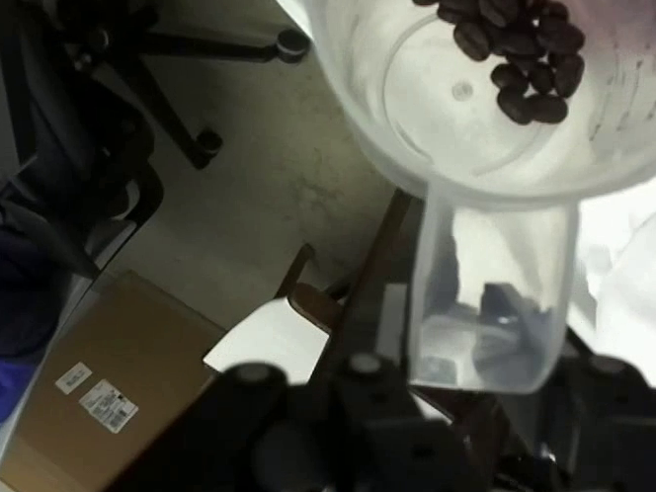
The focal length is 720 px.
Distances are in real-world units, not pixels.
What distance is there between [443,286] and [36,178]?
1184 millimetres

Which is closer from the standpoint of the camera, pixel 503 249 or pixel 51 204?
pixel 503 249

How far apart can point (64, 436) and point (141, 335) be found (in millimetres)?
398

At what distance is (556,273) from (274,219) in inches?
68.02

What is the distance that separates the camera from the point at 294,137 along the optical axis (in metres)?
1.617

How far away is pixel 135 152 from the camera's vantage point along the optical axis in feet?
4.541

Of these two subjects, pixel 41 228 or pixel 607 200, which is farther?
pixel 41 228

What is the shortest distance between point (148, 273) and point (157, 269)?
67mm

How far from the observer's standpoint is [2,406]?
1223mm

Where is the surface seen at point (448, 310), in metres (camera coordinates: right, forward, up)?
(0.023, 0.140, -0.012)

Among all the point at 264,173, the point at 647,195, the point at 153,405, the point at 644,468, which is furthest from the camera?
the point at 153,405

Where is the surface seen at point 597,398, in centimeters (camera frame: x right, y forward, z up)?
(4.6, 12.4, -2.6)

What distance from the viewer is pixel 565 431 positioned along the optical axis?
14.0 centimetres

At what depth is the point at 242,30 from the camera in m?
1.487

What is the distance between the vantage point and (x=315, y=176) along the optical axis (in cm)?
166.7

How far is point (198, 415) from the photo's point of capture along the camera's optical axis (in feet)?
0.364

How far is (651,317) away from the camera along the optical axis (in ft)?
1.321
